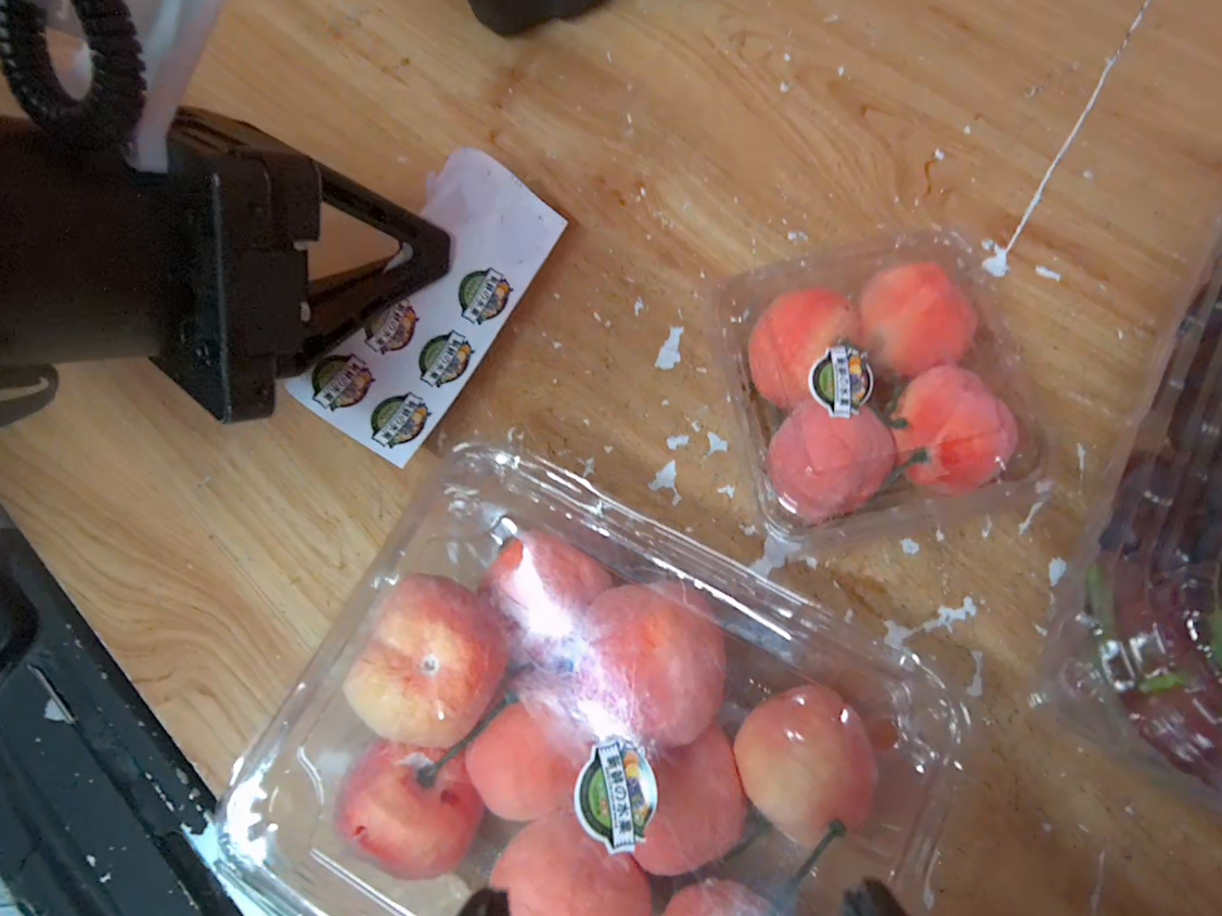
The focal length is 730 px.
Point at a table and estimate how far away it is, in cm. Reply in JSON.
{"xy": [789, 102], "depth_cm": 34.4}
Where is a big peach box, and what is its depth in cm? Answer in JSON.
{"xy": [565, 734], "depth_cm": 19.5}
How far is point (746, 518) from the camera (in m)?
0.28
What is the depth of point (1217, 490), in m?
0.21
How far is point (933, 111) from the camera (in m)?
0.34
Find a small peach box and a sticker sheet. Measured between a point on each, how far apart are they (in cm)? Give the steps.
Small peach box: pixel (879, 383), depth: about 25.0 cm
Sticker sheet: pixel (501, 215), depth: about 33.0 cm
Difference in the image plane: about 17.2 cm
Depth difference = 33.0 - 25.0 = 8.0 cm
Distance = sqrt(difference in the image plane^2 + depth difference^2) = sqrt(17.2^2 + 8.0^2) = 19.0 cm
